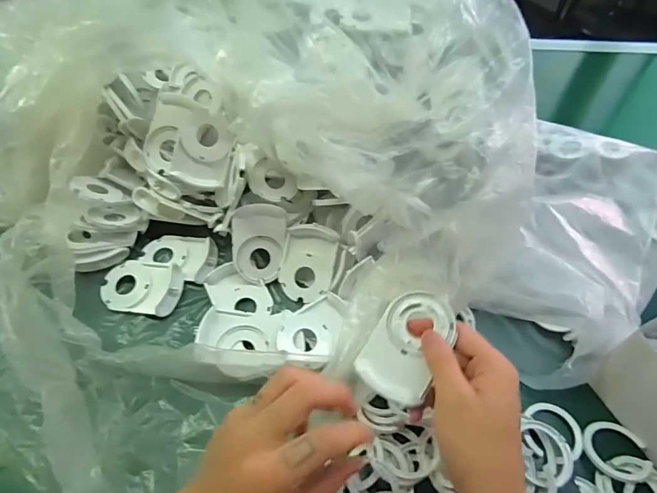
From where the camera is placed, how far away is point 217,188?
0.481 metres

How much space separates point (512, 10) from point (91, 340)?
0.512 meters

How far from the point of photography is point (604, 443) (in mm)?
378

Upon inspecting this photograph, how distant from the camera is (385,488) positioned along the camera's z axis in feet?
1.120

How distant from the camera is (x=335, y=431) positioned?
0.263 m

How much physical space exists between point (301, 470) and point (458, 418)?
0.359 ft

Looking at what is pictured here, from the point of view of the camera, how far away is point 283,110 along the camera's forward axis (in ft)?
1.261

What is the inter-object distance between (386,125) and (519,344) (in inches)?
10.04

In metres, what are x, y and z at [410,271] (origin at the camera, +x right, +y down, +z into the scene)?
(0.078, 0.024, 0.408)

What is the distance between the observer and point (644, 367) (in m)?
0.353

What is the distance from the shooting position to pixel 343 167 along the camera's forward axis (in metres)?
0.388

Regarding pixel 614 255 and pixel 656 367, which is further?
pixel 614 255

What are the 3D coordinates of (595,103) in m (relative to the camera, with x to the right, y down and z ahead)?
(1.475, -0.789, 2.402)

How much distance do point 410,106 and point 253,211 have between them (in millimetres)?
194

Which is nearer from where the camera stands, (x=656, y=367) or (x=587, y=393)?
(x=656, y=367)

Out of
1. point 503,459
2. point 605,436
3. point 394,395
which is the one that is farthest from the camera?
point 605,436

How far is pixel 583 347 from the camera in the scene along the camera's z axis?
396 mm

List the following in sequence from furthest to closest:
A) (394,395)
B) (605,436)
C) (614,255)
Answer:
(614,255) > (605,436) > (394,395)

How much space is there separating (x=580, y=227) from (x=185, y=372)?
40.7 cm

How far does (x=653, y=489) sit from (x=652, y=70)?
8.297ft

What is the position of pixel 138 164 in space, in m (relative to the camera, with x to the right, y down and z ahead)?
(-0.221, -0.096, 0.505)

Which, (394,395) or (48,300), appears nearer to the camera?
(394,395)

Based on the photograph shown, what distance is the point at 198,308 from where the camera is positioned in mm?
462
